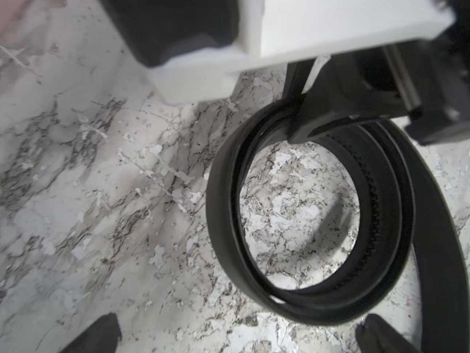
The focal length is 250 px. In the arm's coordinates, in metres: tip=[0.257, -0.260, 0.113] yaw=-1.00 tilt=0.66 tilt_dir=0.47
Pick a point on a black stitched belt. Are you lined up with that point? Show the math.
Black stitched belt: at (405, 215)
Where the gripper would land if lowered straight down: (224, 278)
Offset right in the picture: about 0.114 m
Offset up in the picture: about 0.043 m
Picture right, in the arm's axes = (cos(yaw), sin(yaw)) = (cos(-1.00), sin(-1.00)) = (0.540, -0.841)
Picture up, in the arm's axes = (-sin(yaw), cos(yaw)) = (0.841, 0.540)
Move = offset right * picture right + offset up * picture up = 0.114 * (0.540, -0.841) + 0.043 * (0.841, 0.540) = (0.098, -0.073) m
New position = tip + move = (0.257, -0.260) + (0.098, -0.073) = (0.355, -0.333) m
Distance to move = sqrt(0.098^2 + (-0.073)^2) = 0.122 m
Lined up (within 0.02 m)? 0.122 >= 0.02, so no
